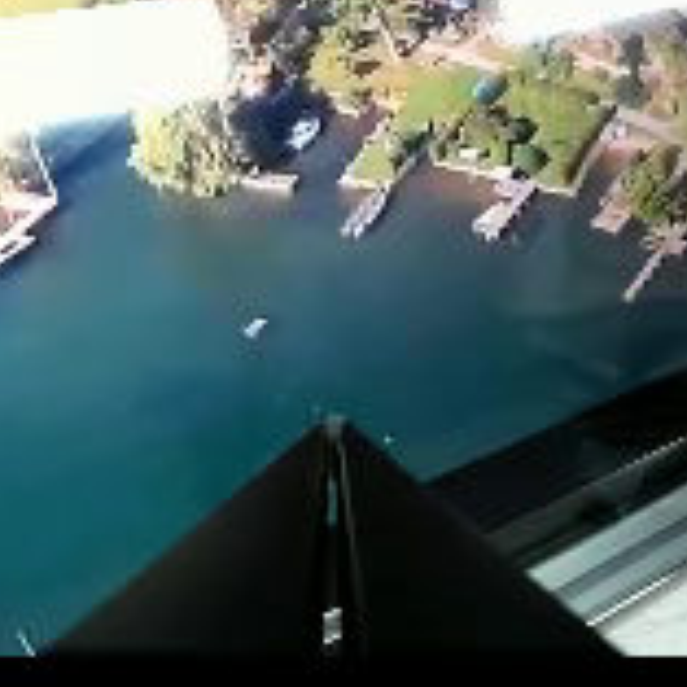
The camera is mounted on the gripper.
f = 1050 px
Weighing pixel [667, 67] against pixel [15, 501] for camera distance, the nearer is pixel [15, 501].
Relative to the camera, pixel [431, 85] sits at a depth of 52.1 centimetres.
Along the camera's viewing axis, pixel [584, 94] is 56.9 centimetres out.
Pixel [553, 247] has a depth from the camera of 54.6 centimetres.
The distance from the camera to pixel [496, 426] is 51.6 centimetres.
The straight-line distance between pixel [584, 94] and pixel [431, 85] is 9.9 centimetres.
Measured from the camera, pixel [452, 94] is 52.7 centimetres away.
